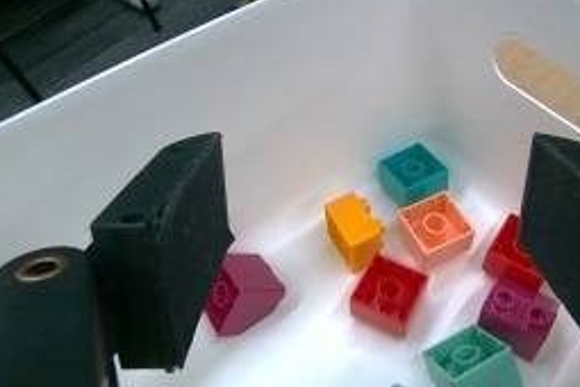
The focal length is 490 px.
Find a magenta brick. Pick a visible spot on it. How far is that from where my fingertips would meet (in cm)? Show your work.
Where the fingertips would meet: at (390, 215), depth ≈ 11.2 cm
Magenta brick: at (246, 294), depth ≈ 24.7 cm
Ahead = object depth − fingertip depth = 24.7 − 11.2 = 13.5 cm
Right of the fingertips ≈ -5.9 cm
Down from the fingertips ≈ 4.8 cm
Distance = √(ahead² + right² + down²) = √(13.5² + (-5.9)² + 4.8²) = 15.5 cm
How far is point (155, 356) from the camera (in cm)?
8.2
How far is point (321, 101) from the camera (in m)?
0.260
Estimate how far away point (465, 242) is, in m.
0.272
